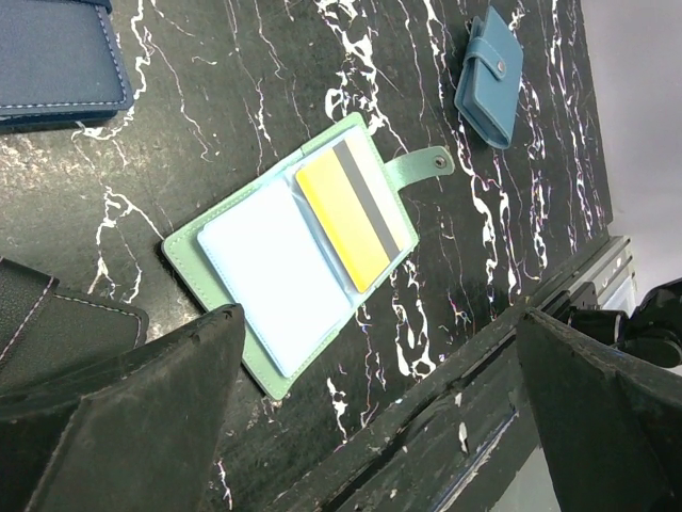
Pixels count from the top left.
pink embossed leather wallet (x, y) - Pink embossed leather wallet not found
